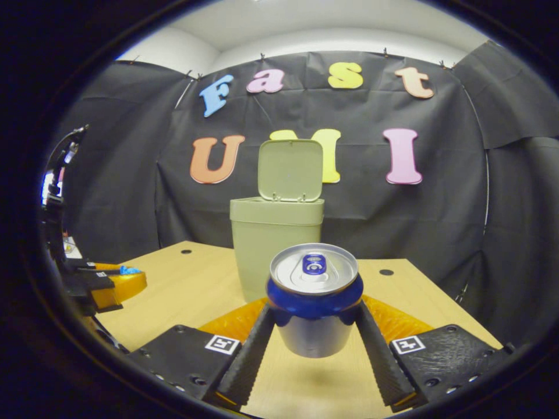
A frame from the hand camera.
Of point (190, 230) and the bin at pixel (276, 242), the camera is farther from point (190, 230).
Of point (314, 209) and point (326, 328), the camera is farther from point (314, 209).
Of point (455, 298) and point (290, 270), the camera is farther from point (455, 298).
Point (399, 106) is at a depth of 24.9 in.
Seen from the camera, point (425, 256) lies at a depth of 24.8 in.
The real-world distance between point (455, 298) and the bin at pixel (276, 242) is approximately 42.0 in.
